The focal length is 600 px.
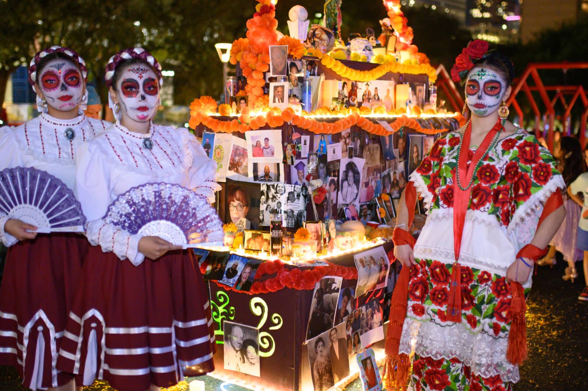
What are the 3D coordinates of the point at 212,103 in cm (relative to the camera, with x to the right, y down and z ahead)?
(-64, -72, 468)

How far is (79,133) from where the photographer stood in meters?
3.13

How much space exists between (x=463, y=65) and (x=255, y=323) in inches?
83.0

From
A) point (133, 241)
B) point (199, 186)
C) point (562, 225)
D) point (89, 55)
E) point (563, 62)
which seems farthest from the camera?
point (89, 55)

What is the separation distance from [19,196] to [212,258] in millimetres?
1536

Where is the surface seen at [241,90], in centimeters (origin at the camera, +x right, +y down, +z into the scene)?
(-40, -81, 458)

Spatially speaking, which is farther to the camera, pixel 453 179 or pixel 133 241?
pixel 453 179

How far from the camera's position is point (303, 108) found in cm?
439

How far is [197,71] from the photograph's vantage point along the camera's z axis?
1987 cm

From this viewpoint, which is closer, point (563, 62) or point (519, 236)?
point (519, 236)

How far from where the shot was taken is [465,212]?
3099mm

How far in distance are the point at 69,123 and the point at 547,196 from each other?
2.46m

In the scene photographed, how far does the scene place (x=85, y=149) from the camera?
9.18 ft

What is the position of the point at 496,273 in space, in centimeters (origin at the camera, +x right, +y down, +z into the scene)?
(103, 40, 302)

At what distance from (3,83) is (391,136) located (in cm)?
1369

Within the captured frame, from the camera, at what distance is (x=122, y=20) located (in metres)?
14.0

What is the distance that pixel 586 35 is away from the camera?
28.4 metres

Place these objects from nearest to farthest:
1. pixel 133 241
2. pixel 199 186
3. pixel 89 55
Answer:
pixel 133 241
pixel 199 186
pixel 89 55

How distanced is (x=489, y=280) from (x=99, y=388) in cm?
282

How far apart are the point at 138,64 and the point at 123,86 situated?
128mm

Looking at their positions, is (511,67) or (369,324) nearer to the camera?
(511,67)

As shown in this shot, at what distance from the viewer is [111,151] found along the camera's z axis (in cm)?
282

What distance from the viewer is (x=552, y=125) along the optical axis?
41.5ft
